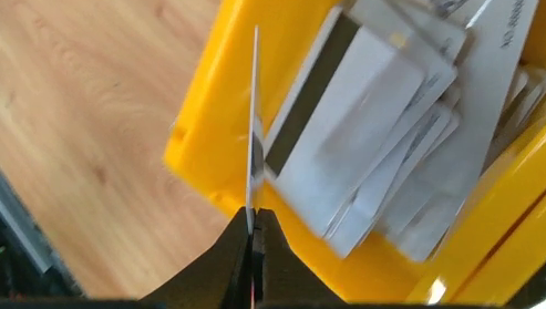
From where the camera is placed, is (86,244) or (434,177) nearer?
(434,177)

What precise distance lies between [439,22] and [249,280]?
0.127 meters

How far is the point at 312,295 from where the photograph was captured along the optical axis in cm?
8.0

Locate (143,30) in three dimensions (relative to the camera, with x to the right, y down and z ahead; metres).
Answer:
(-0.084, -0.080, 0.309)

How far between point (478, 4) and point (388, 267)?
0.123 metres

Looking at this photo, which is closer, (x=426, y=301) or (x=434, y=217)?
(x=426, y=301)

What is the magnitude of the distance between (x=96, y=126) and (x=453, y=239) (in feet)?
0.953

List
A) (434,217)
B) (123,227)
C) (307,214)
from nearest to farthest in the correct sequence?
(434,217)
(307,214)
(123,227)

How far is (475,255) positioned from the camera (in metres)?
0.134

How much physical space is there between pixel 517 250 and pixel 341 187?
91 mm

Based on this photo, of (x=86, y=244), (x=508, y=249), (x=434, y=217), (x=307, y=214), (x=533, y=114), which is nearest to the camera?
(x=508, y=249)

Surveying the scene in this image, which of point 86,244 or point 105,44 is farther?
point 86,244

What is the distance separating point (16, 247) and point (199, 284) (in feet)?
1.494

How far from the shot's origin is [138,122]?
32.9 centimetres

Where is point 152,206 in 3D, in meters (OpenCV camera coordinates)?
(-0.086, 0.037, 0.339)

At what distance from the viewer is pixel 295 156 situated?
0.224 m

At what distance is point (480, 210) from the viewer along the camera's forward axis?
0.133 m

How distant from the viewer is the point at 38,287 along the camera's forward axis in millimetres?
452

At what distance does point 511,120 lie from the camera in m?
0.176

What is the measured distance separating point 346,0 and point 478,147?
0.264ft

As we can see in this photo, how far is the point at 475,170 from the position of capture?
17.7 cm

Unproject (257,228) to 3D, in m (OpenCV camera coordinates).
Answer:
(-0.004, 0.019, 0.124)

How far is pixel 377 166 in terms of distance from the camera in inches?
7.74
